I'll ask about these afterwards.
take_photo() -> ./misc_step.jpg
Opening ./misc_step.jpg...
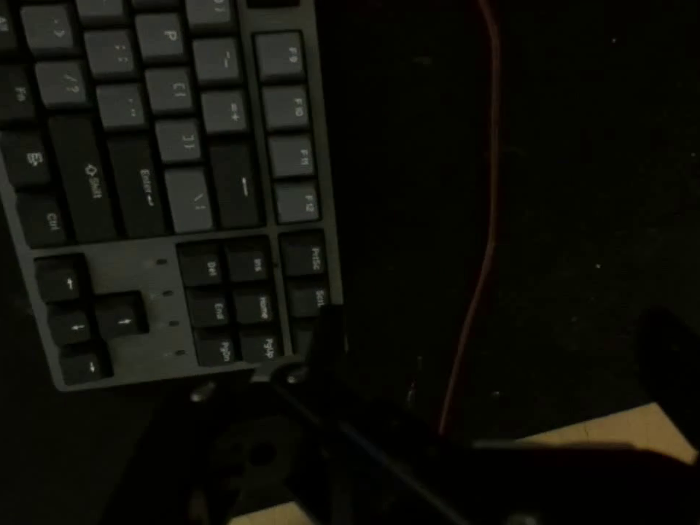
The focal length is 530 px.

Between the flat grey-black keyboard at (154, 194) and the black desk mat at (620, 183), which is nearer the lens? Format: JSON {"result": "flat grey-black keyboard"}
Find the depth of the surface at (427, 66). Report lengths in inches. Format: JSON {"result_in": 9.6}
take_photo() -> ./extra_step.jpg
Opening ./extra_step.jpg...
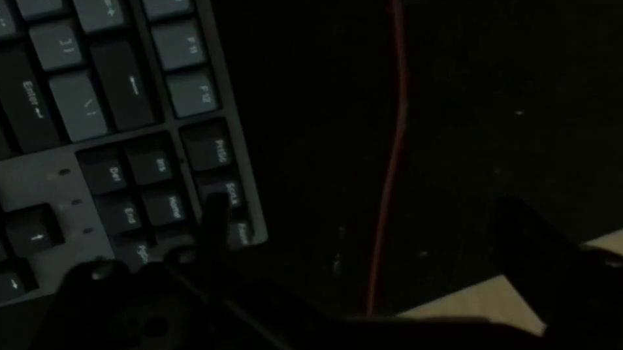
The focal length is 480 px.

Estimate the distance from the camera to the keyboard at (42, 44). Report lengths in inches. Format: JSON {"result_in": 6.1}
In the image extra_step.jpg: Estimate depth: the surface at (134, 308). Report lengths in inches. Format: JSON {"result_in": 4.1}
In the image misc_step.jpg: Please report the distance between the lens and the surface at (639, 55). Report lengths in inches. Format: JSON {"result_in": 10.1}
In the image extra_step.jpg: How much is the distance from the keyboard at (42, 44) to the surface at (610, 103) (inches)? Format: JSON {"result_in": 11.1}
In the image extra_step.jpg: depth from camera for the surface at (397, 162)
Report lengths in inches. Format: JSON {"result_in": 9.9}
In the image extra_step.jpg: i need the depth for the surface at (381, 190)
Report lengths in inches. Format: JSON {"result_in": 10.1}
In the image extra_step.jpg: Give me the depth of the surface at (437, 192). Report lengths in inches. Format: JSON {"result_in": 10.5}
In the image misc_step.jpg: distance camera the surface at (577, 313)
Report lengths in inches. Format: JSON {"result_in": 11.7}
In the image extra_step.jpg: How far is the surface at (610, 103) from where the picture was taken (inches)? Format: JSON {"result_in": 10.9}
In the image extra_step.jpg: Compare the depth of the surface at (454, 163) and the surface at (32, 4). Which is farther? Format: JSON {"result": "surface at (454, 163)"}
